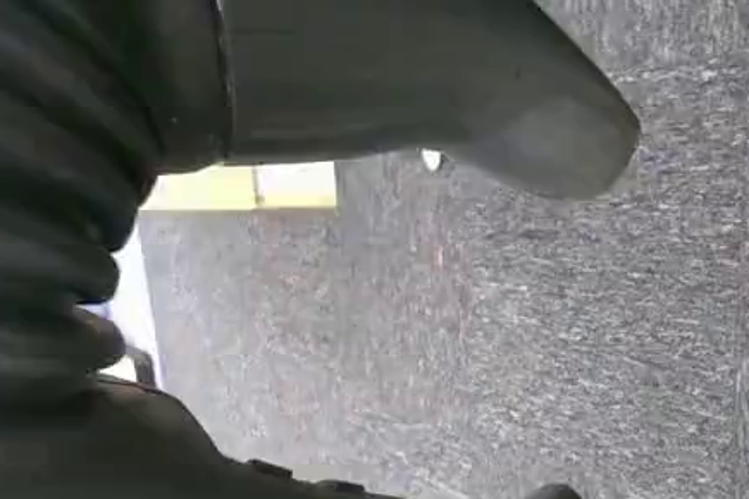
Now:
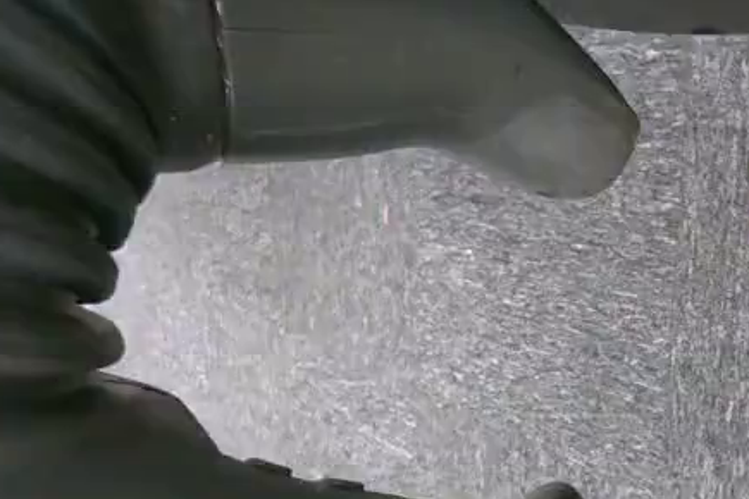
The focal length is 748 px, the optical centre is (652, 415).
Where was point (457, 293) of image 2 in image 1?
[512, 330]
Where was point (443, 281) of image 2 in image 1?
[498, 319]
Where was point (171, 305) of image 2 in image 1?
[234, 359]
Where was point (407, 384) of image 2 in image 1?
[463, 425]
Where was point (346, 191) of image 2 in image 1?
[402, 236]
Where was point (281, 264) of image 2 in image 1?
[339, 311]
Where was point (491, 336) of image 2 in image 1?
[547, 372]
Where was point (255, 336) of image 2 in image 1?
[314, 384]
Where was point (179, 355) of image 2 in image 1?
[242, 407]
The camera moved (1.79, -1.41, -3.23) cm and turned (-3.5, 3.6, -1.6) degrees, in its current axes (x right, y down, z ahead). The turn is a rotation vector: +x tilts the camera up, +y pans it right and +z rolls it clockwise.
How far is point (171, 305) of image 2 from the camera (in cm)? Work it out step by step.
In image 1: (234, 359)
Lens distortion: small
Corrected for the turn = (234, 359) rotated by (3.5, -3.6, 1.6) degrees = (169, 297)
Disparity in y = 297 − 305 = -8 px, too small to triangulate
Estimated depth ≈ 177.1 cm
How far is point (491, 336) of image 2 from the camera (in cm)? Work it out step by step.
In image 1: (547, 372)
Lens distortion: small
Corrected for the turn = (547, 372) rotated by (3.5, -3.6, 1.6) degrees = (500, 322)
Disparity in y = 322 − 336 = -14 px
Pixels from centre = 322 − 415 = -93 px
Depth = (focal length × move down − pixels from centre × move ahead) / disparity = (748 × (-1.41) − (-93) × (-3.23)) / (-14) = (-1054.68 − 300.39) / (-14) = -1355.07 / (-14) = 96.8 cm
